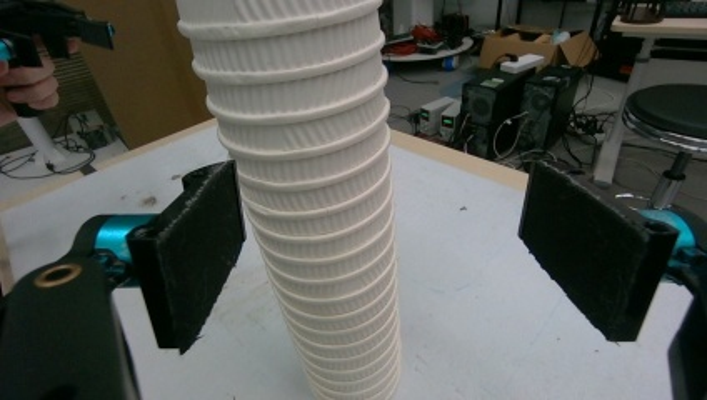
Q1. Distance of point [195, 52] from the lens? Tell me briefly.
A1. 5.1in or so.

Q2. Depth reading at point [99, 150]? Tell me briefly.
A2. The depth is 78.5in.

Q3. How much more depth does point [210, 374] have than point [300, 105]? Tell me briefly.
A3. It's 6.8in farther away.

